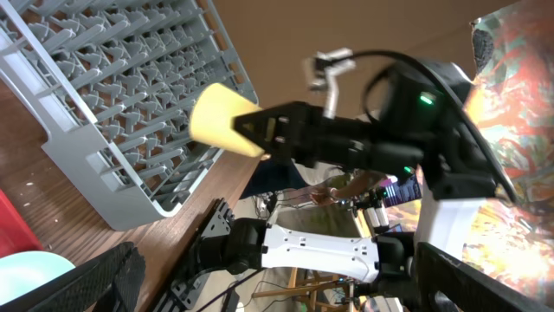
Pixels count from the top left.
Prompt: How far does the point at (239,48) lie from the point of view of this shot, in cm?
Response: The point at (239,48) sits about 88.1 centimeters away.

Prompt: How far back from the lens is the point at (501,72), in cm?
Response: 205.5 centimeters from the camera.

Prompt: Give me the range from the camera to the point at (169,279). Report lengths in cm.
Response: It's 48.3 centimeters away.

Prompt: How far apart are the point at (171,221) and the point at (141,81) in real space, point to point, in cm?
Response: ~26.4 centimeters

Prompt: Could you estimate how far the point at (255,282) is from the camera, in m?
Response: Depth: 2.096 meters.

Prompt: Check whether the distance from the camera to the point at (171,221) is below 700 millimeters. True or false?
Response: true

